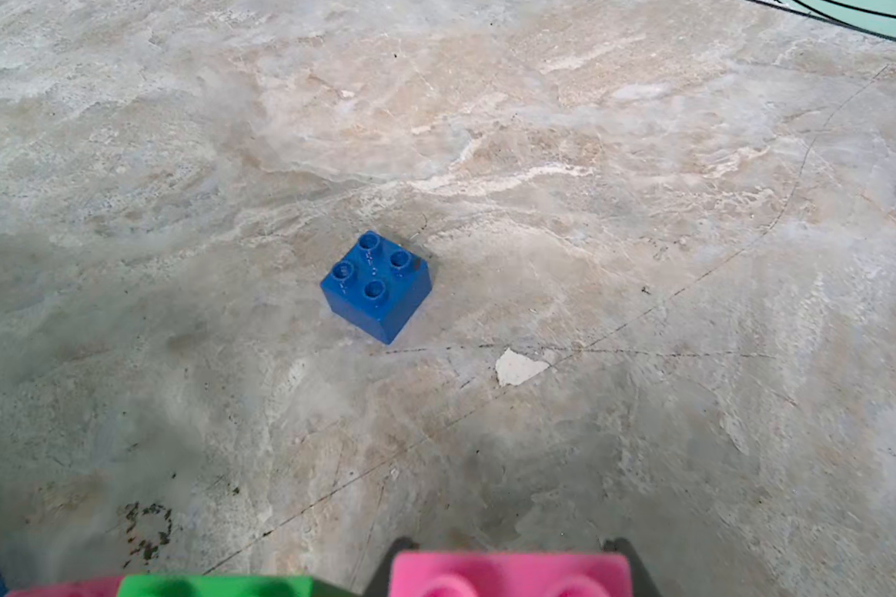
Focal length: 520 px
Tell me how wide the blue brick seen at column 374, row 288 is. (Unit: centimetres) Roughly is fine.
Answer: Somewhere near 4 centimetres.
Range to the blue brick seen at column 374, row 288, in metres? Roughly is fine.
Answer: Its depth is about 0.21 metres.
